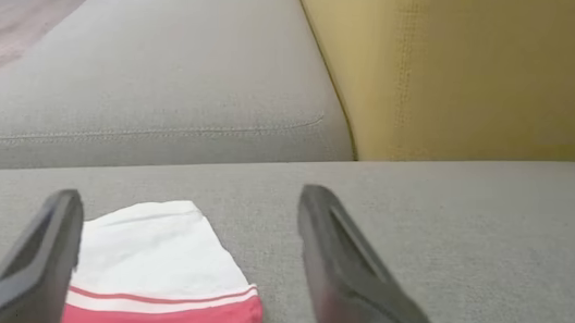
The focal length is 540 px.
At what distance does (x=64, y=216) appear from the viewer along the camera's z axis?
3.72 inches

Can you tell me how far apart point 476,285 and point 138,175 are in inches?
11.43

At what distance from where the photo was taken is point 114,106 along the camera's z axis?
687mm

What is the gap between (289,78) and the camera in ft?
2.550

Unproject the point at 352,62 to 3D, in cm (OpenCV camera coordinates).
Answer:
(8.3, -13.1, 73.9)

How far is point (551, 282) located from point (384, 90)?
1.050 feet

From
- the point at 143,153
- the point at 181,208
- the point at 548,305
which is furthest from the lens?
the point at 143,153

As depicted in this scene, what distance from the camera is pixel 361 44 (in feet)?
2.269

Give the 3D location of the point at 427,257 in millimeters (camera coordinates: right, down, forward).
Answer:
(91, 64, 383)

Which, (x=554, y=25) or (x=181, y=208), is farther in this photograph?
(x=554, y=25)

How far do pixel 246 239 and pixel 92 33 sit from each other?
713 millimetres

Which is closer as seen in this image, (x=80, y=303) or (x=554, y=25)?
(x=80, y=303)

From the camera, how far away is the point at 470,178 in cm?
49.3

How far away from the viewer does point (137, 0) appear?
47.26 inches

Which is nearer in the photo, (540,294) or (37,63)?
(540,294)

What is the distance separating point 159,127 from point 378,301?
0.612m

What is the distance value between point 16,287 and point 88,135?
61.9 centimetres

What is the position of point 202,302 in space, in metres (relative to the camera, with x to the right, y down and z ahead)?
(-0.052, 0.086, 0.321)

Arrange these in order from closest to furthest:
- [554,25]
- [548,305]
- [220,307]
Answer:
[220,307]
[548,305]
[554,25]

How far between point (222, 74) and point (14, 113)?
0.970 ft

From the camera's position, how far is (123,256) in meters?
0.355

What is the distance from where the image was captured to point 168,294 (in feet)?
1.072

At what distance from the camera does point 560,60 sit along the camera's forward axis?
57.9 cm
